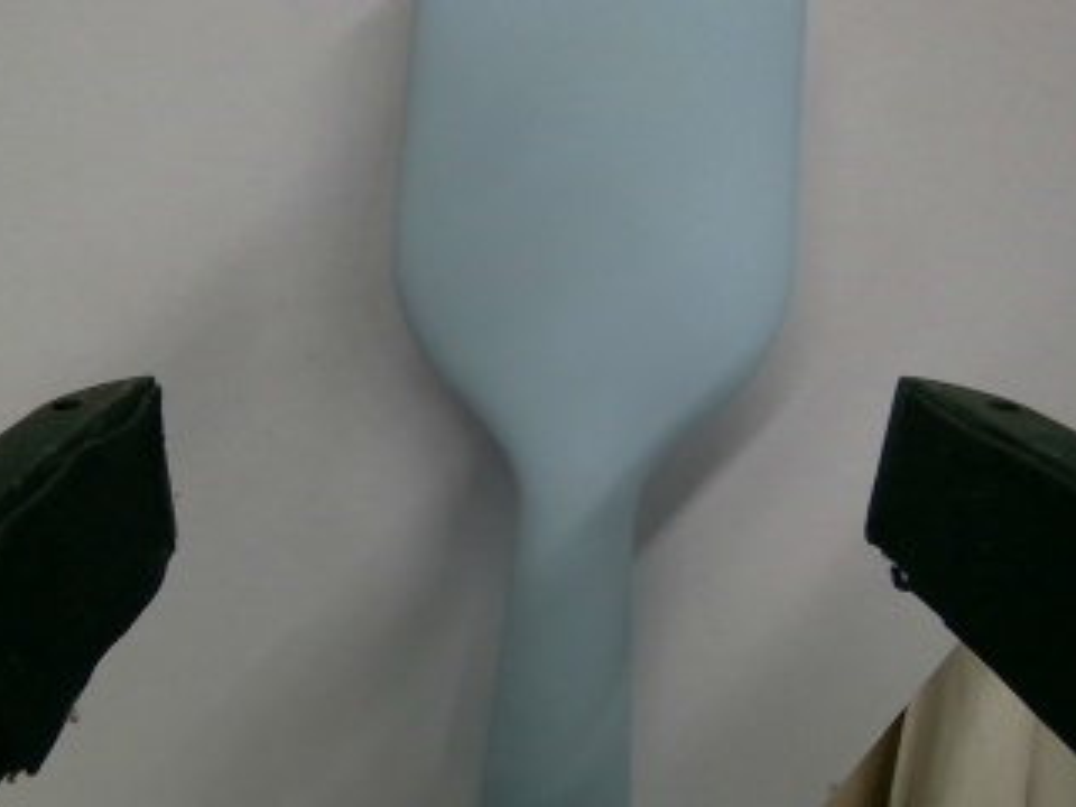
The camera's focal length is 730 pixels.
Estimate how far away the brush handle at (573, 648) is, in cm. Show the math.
True size: about 2.1 cm
Endpoints: (505, 647), (626, 650)
Size in pixels = sqrt((626 - 505)^2 + (650 - 647)^2) = 121 px
Distance = focal length * true size / size in pixels = 730 * 2.1 / 121 = 12.7 cm
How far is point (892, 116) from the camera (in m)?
0.172
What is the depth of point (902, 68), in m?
0.174
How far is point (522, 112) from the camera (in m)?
0.125
